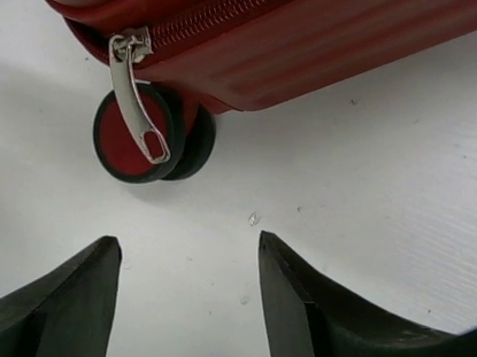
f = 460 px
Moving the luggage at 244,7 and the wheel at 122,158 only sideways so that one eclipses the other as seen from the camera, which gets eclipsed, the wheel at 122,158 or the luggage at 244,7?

the wheel

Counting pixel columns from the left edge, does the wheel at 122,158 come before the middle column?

yes

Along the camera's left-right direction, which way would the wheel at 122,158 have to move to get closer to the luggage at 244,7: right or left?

right

